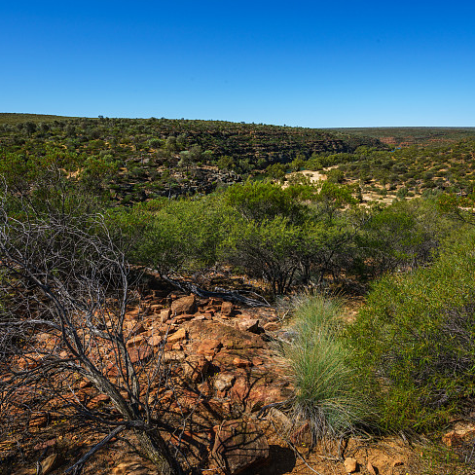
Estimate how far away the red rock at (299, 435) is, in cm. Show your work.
Edges: (306, 422), (306, 447)
Actual size ≈ 32.7 cm
Apparent size = 447 - 422 = 25 px
Focal length ≈ 320 px
Depth = focal length · actual size / apparent size = 320 · 32.7 / 25 = 418.6 cm
